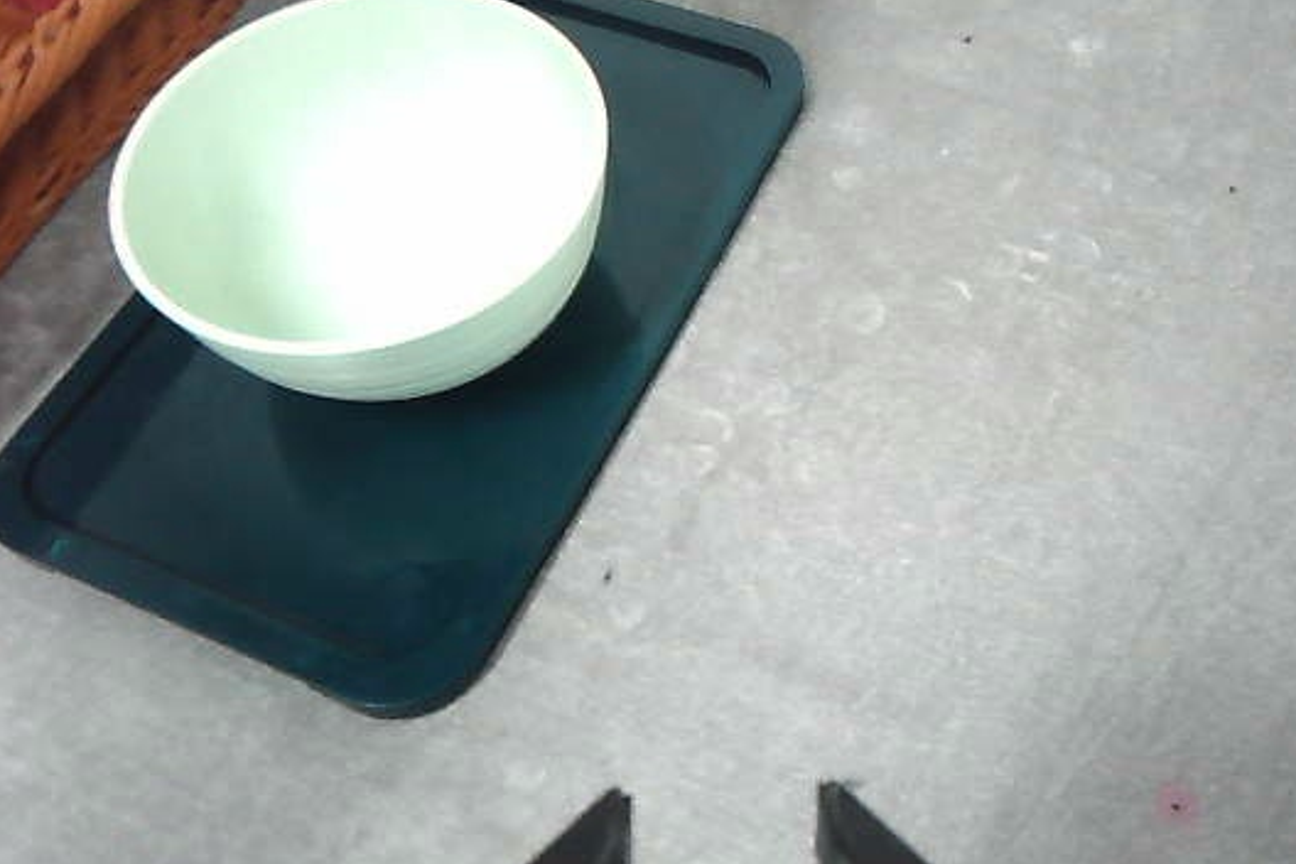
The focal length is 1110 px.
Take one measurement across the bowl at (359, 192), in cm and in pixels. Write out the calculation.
Real size ≈ 13.0 cm
Edge pixels: (111, 192), (602, 192)
Size in pixels = 602 - 111 = 491 px
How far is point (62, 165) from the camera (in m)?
0.369
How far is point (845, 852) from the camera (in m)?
0.107
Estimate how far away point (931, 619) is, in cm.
30.1
